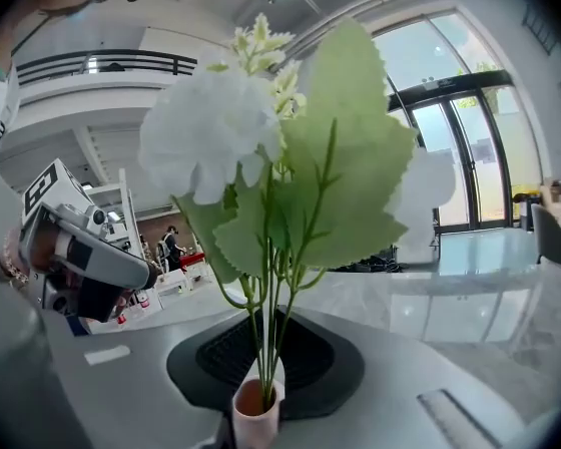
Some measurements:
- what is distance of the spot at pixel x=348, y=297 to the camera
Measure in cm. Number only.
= 34
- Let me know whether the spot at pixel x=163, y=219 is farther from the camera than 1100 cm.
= No.
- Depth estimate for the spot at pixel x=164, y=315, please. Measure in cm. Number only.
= 39
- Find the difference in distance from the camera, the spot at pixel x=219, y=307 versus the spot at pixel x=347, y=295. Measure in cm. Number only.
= 7
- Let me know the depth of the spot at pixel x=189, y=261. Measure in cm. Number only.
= 312
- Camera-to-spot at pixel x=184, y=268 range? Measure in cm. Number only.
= 308
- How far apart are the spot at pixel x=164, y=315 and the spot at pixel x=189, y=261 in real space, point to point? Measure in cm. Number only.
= 326
